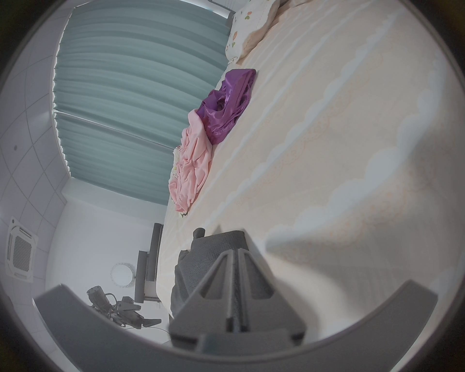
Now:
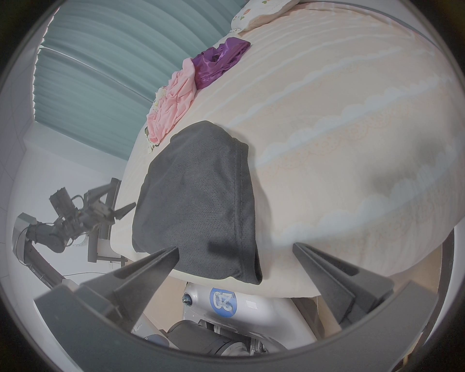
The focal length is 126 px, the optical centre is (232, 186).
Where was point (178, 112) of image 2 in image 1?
[198, 179]
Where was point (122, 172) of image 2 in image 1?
[163, 216]
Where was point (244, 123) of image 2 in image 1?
[296, 250]
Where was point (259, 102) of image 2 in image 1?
[318, 201]
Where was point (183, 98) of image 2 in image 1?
[199, 161]
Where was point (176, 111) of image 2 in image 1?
[195, 178]
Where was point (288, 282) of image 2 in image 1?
out of view
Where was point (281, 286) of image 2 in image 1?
out of view
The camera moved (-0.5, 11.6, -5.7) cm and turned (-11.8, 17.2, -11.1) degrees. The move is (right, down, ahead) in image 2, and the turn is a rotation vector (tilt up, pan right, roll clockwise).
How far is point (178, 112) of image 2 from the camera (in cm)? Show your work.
In image 1: (198, 179)
Lens distortion: too large to triangulate
Depth by eye ≈ 31.7 cm
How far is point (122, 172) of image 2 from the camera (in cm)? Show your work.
In image 1: (163, 216)
Lens distortion: too large to triangulate
Depth by eye ≈ 209.9 cm
